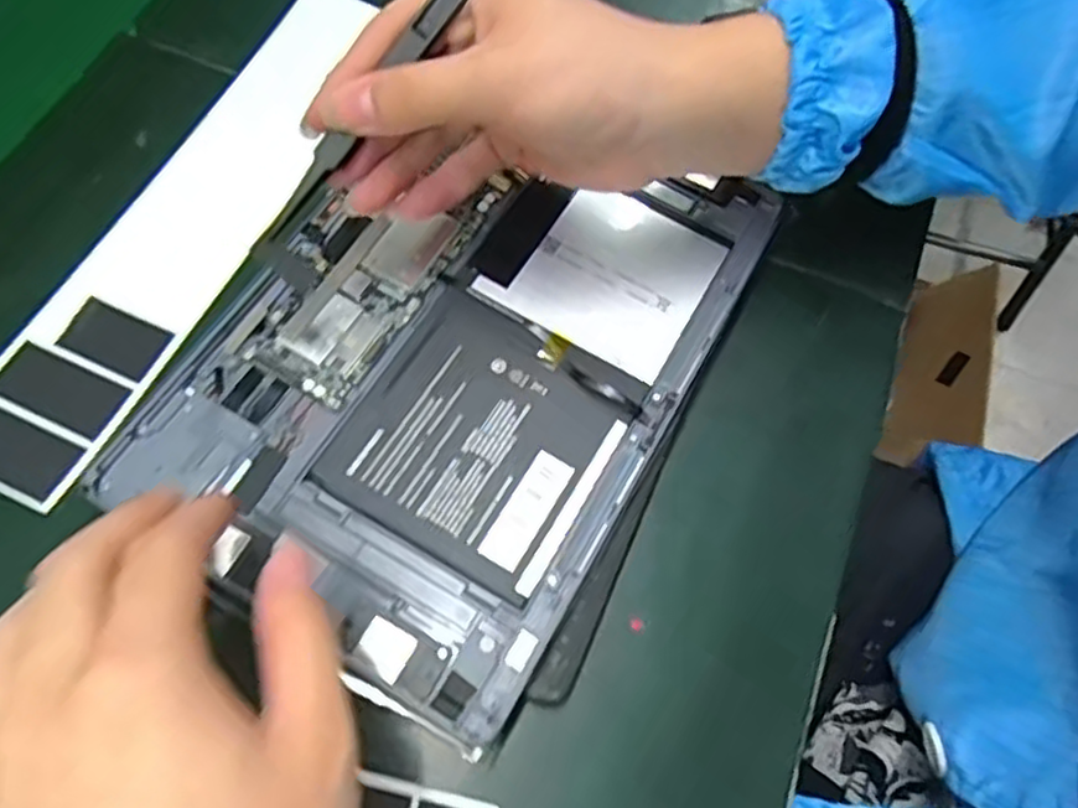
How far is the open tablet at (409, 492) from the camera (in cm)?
32.2
